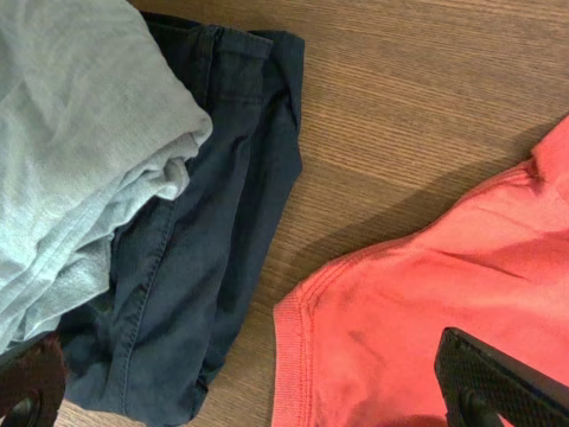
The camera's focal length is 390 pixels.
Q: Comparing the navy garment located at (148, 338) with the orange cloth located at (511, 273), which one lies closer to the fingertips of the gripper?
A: the navy garment
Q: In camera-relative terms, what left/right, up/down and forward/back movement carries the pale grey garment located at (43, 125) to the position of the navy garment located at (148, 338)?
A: right: 4.3 cm; down: 10.9 cm; forward: 2.6 cm
